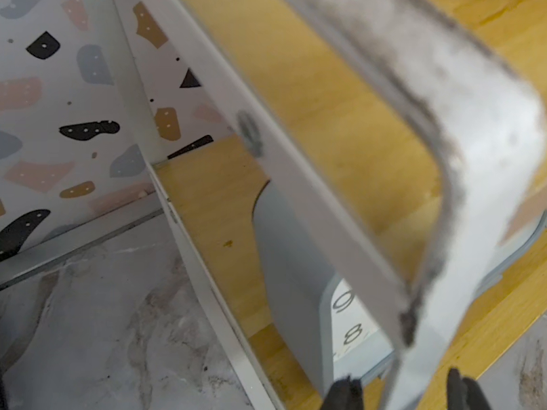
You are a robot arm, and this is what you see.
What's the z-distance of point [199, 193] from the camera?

roughly 28.4 cm

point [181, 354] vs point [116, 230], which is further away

point [116, 230]

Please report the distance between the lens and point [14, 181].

roughly 43.9 cm

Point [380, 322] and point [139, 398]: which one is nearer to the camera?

point [380, 322]

